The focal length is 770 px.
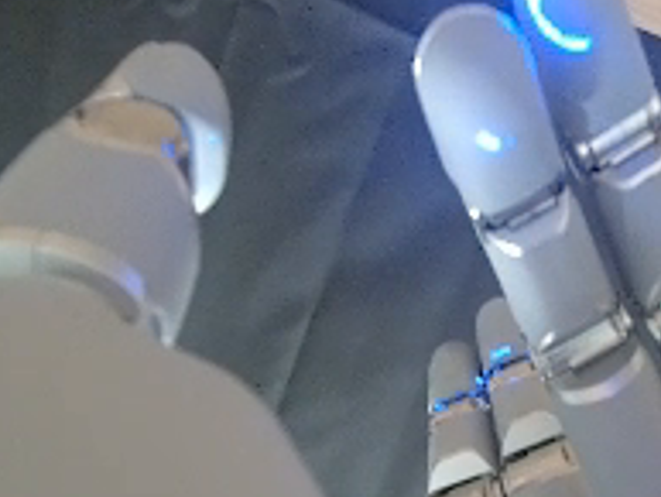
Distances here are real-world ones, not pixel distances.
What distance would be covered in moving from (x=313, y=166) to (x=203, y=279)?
101mm

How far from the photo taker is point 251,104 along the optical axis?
543 millimetres

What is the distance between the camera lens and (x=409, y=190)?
20.41 inches

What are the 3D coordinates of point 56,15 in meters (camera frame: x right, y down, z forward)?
(-0.158, -0.127, 0.572)

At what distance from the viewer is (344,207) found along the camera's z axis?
0.529 m

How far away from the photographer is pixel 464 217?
50.9cm

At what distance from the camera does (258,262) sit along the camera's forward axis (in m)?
0.543

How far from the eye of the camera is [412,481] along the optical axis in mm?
515

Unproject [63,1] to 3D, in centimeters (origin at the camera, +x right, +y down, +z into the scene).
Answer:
(-15.3, -13.4, 57.1)

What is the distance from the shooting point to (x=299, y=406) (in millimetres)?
536

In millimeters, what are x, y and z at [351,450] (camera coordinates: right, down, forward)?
(16, 127, 527)

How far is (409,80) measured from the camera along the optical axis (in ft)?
1.703

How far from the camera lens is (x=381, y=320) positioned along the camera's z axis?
0.522 m
